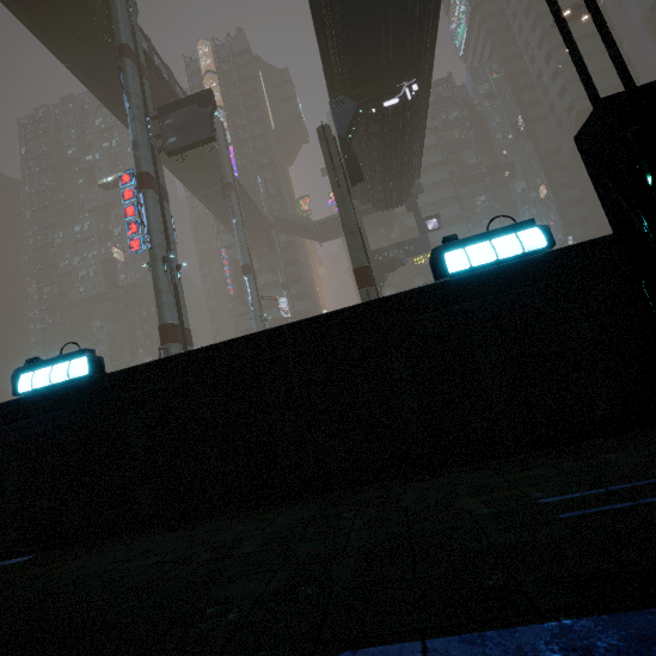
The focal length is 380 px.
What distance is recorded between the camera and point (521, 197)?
58.8 meters

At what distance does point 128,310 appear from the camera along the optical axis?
66287 millimetres

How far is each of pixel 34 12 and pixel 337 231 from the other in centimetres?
3907

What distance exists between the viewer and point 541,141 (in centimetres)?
6125

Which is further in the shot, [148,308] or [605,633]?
[148,308]

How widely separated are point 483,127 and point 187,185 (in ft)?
162

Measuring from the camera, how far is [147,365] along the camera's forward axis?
488cm

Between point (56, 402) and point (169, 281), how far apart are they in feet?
55.3

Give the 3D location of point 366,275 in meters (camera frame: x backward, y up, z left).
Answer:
(-18.21, 2.51, -1.78)

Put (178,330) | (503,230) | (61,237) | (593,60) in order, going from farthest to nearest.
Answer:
(61,237) → (593,60) → (178,330) → (503,230)

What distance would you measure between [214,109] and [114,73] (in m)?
12.6

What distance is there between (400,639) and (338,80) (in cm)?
2383

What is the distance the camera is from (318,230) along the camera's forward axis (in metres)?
55.5

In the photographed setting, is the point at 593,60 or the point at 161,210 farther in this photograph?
the point at 593,60

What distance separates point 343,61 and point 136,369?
1990 centimetres

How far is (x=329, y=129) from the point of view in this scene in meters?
20.0

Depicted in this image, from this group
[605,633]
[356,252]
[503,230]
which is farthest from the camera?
[356,252]

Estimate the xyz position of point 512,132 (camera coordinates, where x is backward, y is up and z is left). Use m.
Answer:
(-60.37, 30.33, -28.32)

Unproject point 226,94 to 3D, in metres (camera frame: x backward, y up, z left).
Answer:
(-68.69, 41.83, 18.30)

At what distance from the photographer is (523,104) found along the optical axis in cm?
6328

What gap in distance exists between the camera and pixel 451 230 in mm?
56604

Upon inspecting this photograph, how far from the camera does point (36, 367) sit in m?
5.16
